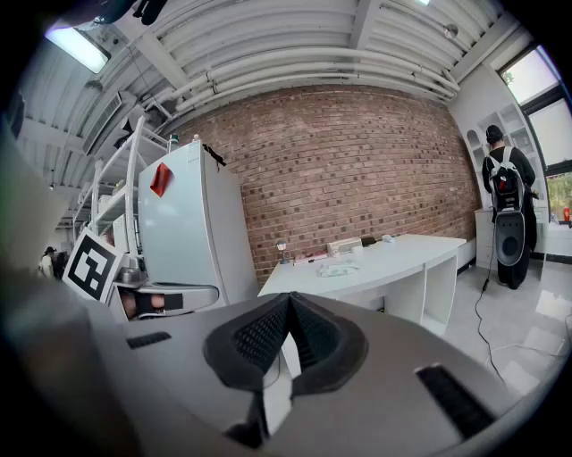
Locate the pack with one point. 339,269
